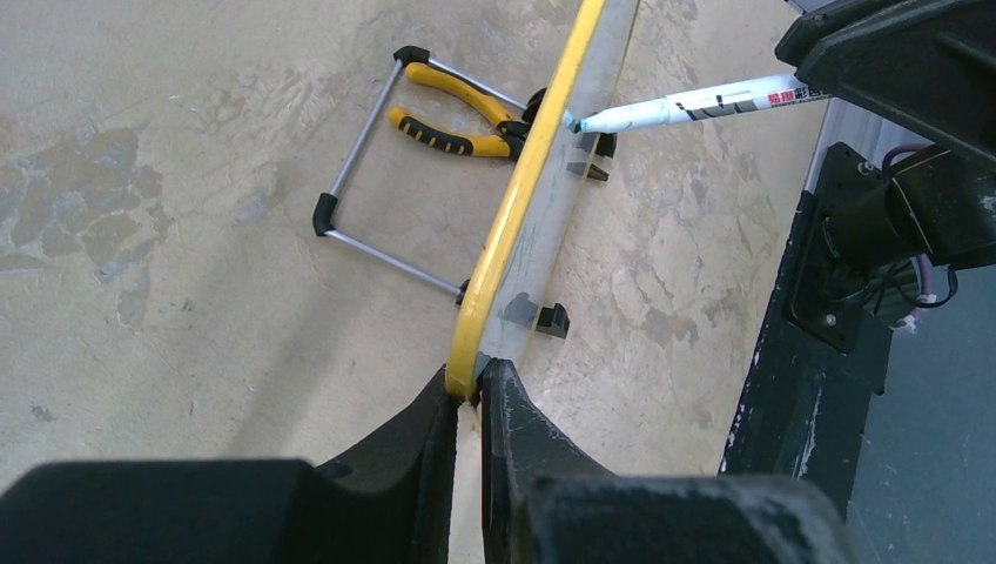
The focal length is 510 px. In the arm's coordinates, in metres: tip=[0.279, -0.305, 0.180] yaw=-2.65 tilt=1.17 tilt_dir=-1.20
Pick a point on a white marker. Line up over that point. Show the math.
White marker: at (776, 91)
Spot straight below the gripper: (411, 407)
Gap right in the image ~ 0.087 m
Gap up in the image ~ 0.088 m
Image right, in the arm's axes = (cos(yaw), sin(yaw)) = (cos(-2.65), sin(-2.65)) = (-0.882, -0.472)
Image up, in the arm's axes = (-sin(yaw), cos(yaw)) = (0.472, -0.882)
Move = gap right * image right + gap up * image up = 0.087 * (-0.882, -0.472) + 0.088 * (0.472, -0.882) = (-0.035, -0.119) m
Goal = tip + move = (0.279, -0.305) + (-0.035, -0.119) = (0.244, -0.424) m
Length of the move = sqrt((-0.035)**2 + (-0.119)**2) = 0.124 m
Lined up already (within 0.02 m)? 0.124 >= 0.02, so no
